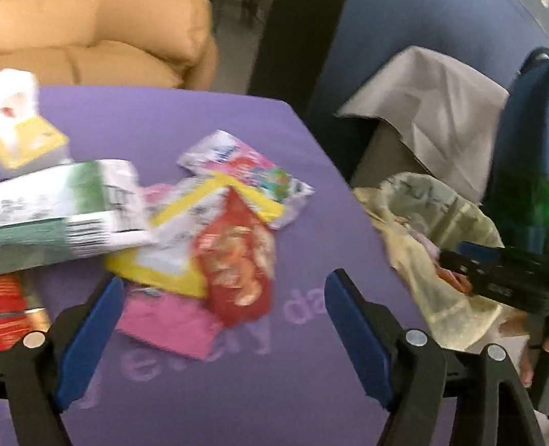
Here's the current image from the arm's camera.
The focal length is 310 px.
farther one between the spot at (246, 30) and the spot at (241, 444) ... spot at (246, 30)
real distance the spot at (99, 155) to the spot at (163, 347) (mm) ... 177
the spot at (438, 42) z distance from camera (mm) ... 514
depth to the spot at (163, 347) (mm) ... 148
